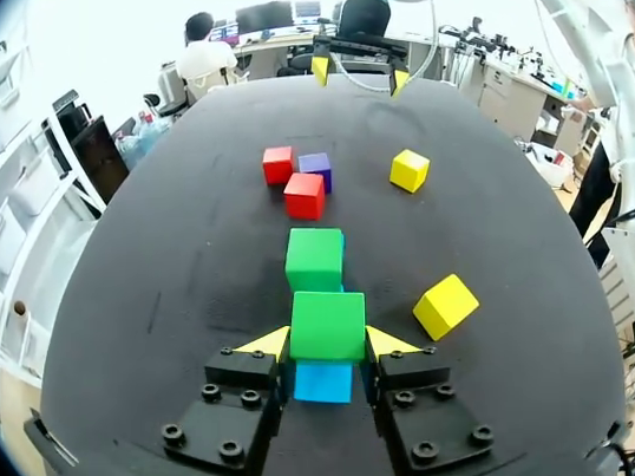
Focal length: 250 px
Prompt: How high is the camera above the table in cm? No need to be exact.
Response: 17cm.

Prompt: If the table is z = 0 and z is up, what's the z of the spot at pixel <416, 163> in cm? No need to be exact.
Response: 3cm.

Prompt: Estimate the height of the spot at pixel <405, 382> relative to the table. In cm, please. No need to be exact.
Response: 9cm.

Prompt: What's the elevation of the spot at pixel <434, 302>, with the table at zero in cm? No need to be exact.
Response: 3cm.

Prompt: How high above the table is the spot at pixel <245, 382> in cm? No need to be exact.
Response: 9cm.

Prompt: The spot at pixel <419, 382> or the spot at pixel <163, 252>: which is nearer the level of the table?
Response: The spot at pixel <163, 252>.

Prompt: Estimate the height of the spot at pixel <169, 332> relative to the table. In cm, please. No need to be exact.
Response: 0cm.

